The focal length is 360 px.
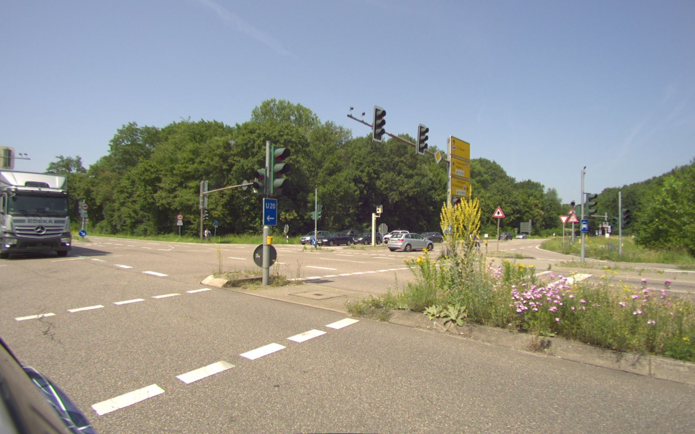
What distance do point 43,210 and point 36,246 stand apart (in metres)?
1.99

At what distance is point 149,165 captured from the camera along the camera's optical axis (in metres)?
56.1

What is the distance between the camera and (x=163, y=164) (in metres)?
56.3

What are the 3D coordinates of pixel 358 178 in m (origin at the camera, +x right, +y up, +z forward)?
(2.77, 5.93, 59.64)

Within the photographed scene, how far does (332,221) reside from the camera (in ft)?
191

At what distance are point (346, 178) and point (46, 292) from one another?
44.9 metres

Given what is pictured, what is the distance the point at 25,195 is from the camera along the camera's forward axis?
1582 centimetres

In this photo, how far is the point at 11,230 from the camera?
15246 mm

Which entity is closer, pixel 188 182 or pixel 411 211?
pixel 188 182

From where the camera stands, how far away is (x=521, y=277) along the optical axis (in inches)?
204

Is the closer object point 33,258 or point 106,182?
point 33,258

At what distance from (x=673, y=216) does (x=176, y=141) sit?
62.6m

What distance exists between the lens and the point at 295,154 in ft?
166

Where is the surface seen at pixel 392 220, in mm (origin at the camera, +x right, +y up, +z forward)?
(9325, -834, 66602)

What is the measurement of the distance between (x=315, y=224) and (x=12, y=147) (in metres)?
21.5

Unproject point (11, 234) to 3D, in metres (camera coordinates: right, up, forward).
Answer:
(-13.96, -0.79, 15.25)

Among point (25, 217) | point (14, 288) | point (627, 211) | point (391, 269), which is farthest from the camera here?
point (627, 211)

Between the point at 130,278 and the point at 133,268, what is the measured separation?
2.79 m

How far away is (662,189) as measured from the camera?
99.8 ft

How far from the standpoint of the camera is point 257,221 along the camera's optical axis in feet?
160

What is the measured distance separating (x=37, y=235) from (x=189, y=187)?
1616 inches

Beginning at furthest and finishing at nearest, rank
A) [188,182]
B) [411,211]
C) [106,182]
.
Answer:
[106,182] > [411,211] > [188,182]
